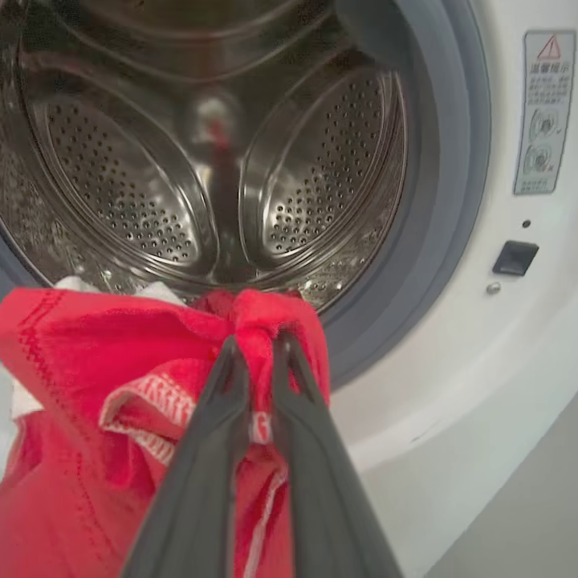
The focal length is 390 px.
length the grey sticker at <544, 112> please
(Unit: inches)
3.2 inches.

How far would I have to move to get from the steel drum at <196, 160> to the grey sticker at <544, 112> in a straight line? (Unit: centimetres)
43.6 centimetres.

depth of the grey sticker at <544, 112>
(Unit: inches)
7.7 inches.

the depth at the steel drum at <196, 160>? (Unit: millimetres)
545 millimetres.

